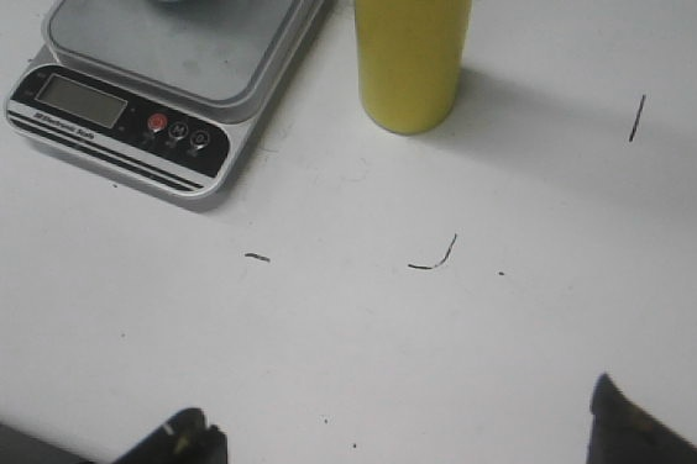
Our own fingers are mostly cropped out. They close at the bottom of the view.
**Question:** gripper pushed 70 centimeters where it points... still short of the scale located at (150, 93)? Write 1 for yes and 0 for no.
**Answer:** 0

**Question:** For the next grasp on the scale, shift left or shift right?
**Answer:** left

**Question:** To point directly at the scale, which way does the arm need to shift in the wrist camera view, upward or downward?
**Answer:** up

